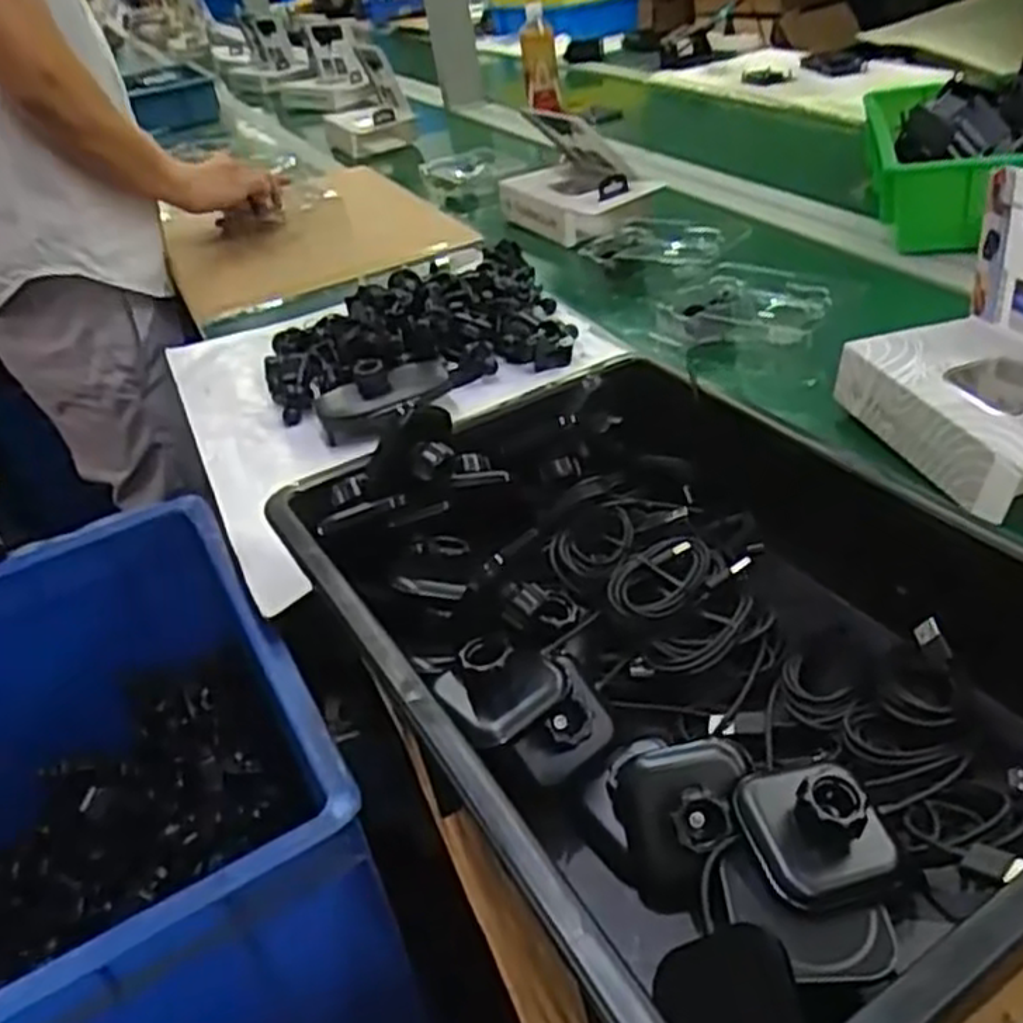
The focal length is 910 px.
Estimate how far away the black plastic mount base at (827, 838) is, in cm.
36.0
